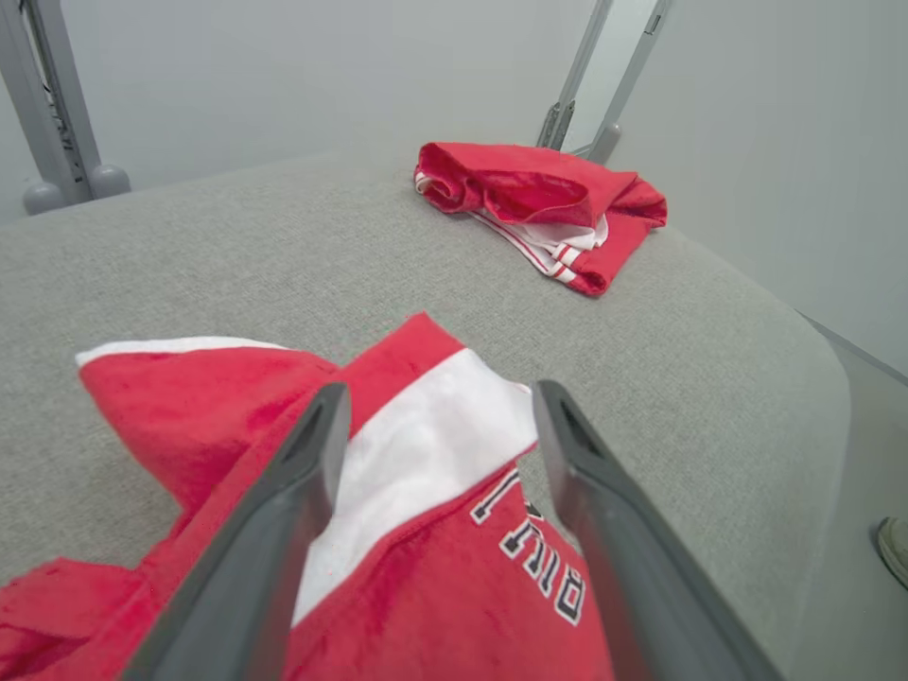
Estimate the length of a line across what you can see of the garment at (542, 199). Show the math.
Physical span ≈ 19.8 cm
Opposite edges: (430, 143), (637, 247)
Span in pixels = √((637 − 430)² + (247 − 143)²) = 232 px
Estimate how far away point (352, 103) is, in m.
0.731
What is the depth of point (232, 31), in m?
0.543
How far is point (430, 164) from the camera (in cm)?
36.9
